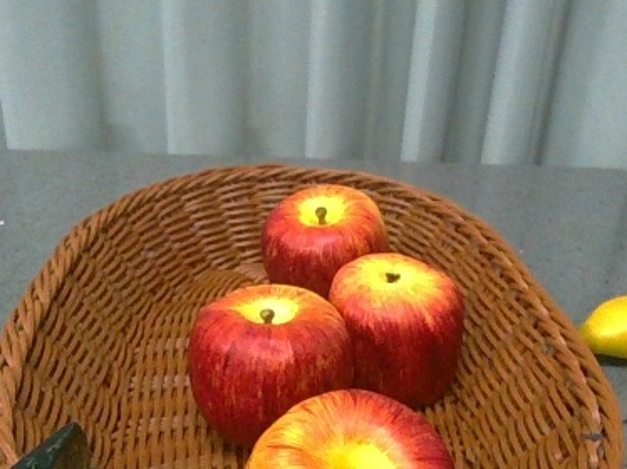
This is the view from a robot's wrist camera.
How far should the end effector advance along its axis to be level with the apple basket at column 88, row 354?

0.185 meters

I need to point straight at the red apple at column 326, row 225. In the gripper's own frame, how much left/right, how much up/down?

Right by 0.007 meters, then down by 0.076 meters

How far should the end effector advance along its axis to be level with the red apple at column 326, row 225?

0.246 meters

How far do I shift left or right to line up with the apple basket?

Left by 0.109 meters

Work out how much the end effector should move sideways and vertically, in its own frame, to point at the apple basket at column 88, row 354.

Left by 0.109 meters, then down by 0.116 meters

